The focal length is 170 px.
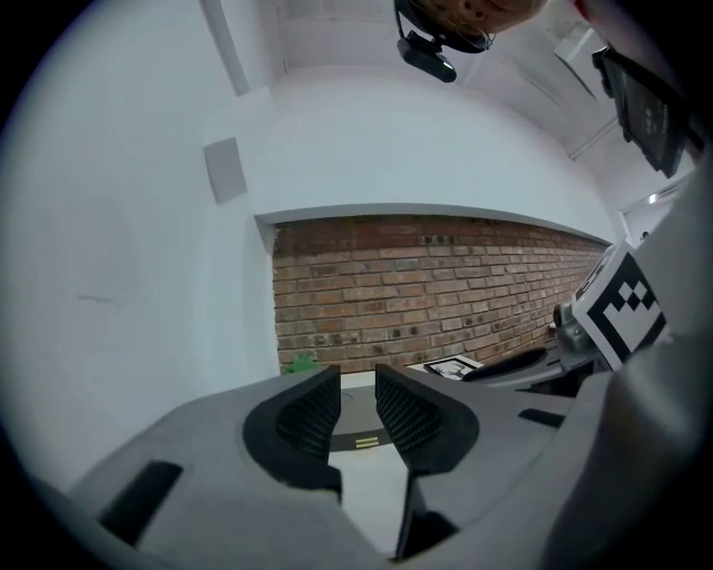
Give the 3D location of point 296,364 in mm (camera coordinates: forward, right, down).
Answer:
(551, -214, 294)

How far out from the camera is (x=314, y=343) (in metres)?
0.660

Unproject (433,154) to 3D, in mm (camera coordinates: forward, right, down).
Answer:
(669, 385, -644)

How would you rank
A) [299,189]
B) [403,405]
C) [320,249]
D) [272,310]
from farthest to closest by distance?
[320,249]
[272,310]
[299,189]
[403,405]

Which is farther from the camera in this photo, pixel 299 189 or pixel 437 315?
pixel 437 315

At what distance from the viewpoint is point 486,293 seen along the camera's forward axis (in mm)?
739

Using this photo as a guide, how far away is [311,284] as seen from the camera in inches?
27.63

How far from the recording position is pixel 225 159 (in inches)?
17.02

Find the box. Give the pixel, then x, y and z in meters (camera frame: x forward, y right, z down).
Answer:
(360, 421), at (0.276, 0.008, 0.274)

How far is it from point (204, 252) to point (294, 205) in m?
0.375

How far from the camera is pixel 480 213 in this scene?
70.5 centimetres

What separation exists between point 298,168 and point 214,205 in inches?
14.66

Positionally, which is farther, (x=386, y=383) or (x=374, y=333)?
(x=374, y=333)

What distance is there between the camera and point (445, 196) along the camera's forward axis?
2.101 feet

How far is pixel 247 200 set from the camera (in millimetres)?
540

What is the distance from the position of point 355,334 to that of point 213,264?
1.981 feet

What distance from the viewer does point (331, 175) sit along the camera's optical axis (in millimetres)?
613

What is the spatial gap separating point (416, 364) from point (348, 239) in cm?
63.0
